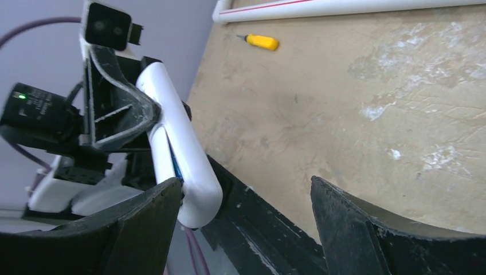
<question>Compute the distance along the gripper's forward axis from the finger tips to the thin blue strip. Give it in mm. Digits only.</question>
<answer>22</answer>
<question>For the remote, what's the left/right correction for the gripper? Give it in mm. Digits only. Use signs: + is right.</question>
<answer>-46</answer>
<question>How far do the fingertips need to slide left or right to match up with the thin blue strip? Give it in mm. Digits only. Use signs: + is right.</question>
<answer>-47</answer>
<question>After a 78 mm push forward along its pointing axis, is the end effector still shy of the remote?</question>
<answer>Nope.</answer>
